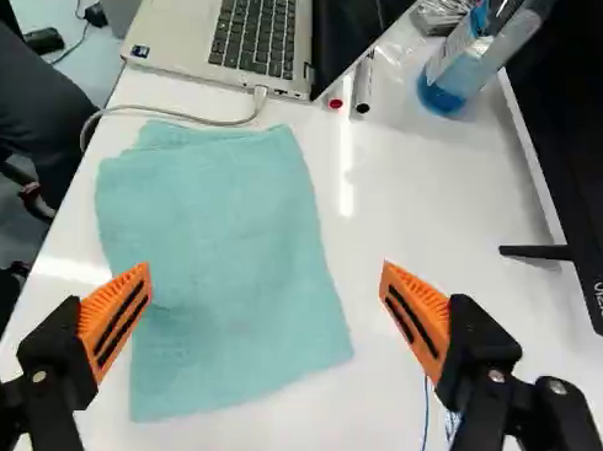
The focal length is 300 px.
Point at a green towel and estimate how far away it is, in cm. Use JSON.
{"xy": [219, 245], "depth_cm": 24.0}
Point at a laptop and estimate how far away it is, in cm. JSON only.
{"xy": [256, 16], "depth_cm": 39.7}
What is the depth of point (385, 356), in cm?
25.3
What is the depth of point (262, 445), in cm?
21.0
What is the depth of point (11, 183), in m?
1.009
